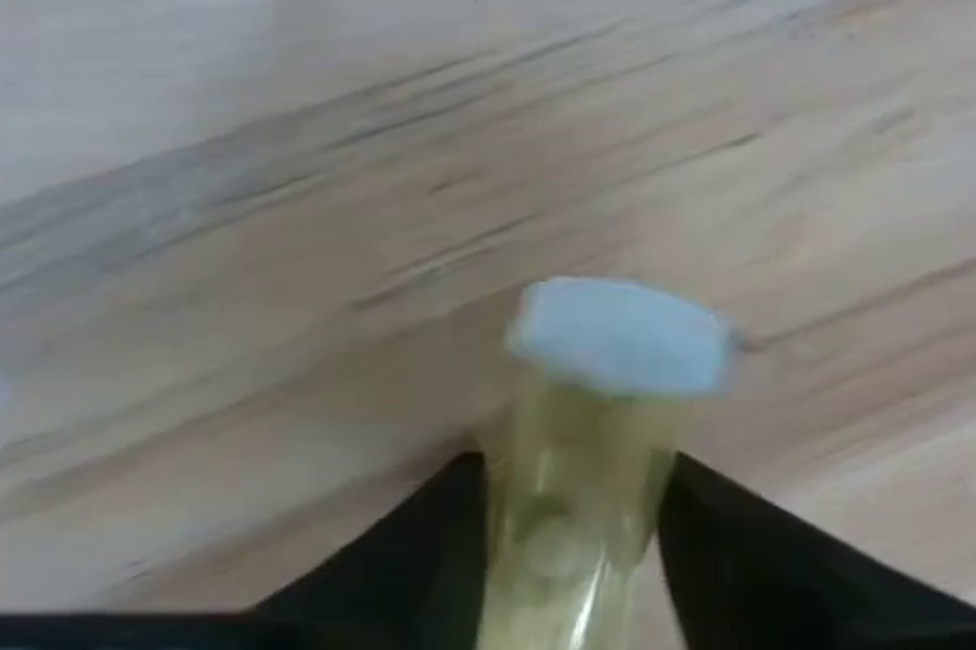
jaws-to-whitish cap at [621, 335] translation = 0.4 centimetres right, 2.8 centimetres up, 0.8 centimetres back
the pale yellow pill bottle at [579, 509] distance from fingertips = 1.3 centimetres
